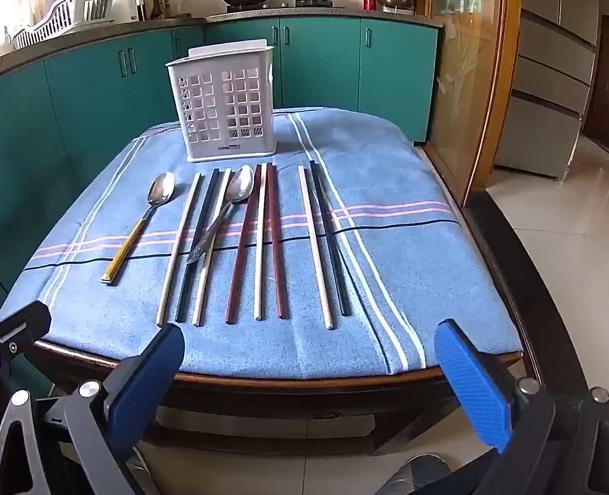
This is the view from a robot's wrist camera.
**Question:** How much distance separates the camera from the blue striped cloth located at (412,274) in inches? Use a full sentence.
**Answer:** From where the picture was taken, the blue striped cloth located at (412,274) is about 9.7 inches away.

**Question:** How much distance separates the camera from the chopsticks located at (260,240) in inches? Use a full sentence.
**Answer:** From where the picture was taken, the chopsticks located at (260,240) are about 11.0 inches away.

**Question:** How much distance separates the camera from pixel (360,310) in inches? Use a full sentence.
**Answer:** From where the picture was taken, pixel (360,310) is about 8.6 inches away.

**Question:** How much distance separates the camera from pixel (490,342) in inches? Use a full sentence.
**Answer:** From where the picture was taken, pixel (490,342) is about 7.3 inches away.

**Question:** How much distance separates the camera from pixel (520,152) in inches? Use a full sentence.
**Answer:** From where the picture was taken, pixel (520,152) is about 54.2 inches away.

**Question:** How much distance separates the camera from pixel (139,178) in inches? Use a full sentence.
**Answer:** From where the picture was taken, pixel (139,178) is about 15.5 inches away.

